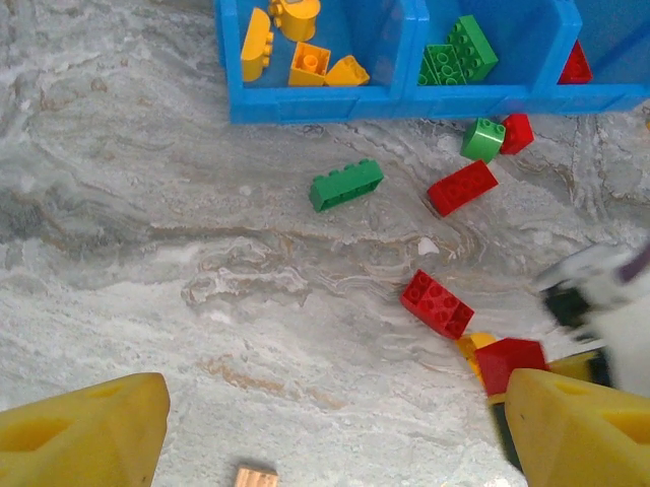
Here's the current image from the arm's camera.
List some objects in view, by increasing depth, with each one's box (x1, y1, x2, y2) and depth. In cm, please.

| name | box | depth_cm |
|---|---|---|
| yellow toy block | [455, 333, 497, 384] | 34.5 |
| green toy block | [309, 159, 384, 212] | 35.4 |
| yellow toy block | [241, 7, 273, 82] | 36.8 |
| yellow toy block | [288, 42, 331, 86] | 37.7 |
| yellow toy block | [325, 55, 370, 86] | 38.7 |
| blue plastic bin | [215, 0, 650, 124] | 38.8 |
| green toy block | [461, 119, 506, 163] | 40.7 |
| green toy block | [417, 57, 439, 86] | 42.2 |
| green toy block | [447, 15, 498, 82] | 43.0 |
| green toy block | [425, 45, 466, 85] | 43.2 |

